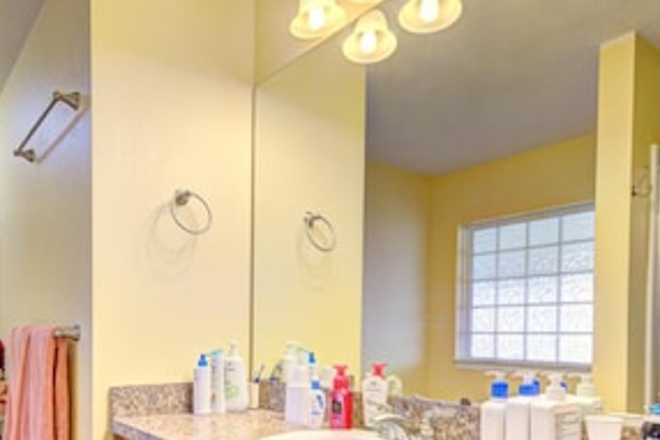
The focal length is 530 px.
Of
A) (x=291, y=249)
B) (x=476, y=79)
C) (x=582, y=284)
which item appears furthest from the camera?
(x=291, y=249)

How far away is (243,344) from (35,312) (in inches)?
35.8

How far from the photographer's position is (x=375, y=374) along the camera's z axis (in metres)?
1.48

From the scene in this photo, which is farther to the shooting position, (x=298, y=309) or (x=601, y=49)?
(x=298, y=309)

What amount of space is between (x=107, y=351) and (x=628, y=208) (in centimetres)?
134

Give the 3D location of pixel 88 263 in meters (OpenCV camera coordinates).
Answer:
(-0.75, 0.14, 1.52)

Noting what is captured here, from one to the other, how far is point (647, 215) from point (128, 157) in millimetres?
1327

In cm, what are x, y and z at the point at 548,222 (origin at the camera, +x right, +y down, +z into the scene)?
(45, 3, 132)

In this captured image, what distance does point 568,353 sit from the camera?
4.05ft

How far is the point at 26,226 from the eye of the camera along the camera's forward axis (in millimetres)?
2147

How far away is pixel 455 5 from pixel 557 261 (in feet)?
2.31

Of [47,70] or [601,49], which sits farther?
[47,70]

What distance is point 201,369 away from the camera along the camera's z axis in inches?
62.9

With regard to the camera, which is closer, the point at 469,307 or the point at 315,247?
the point at 469,307

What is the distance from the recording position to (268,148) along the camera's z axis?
77.6 inches

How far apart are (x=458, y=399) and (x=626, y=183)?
1.86 ft

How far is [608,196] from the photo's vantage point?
4.12 ft

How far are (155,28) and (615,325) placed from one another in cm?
155

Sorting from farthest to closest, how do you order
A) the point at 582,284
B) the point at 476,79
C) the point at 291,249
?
the point at 291,249 → the point at 476,79 → the point at 582,284

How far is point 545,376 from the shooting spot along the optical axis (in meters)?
1.24

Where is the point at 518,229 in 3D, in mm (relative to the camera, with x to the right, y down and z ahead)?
(402, 46, 1364)

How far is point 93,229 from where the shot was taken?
153 centimetres

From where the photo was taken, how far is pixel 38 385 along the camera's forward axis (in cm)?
160
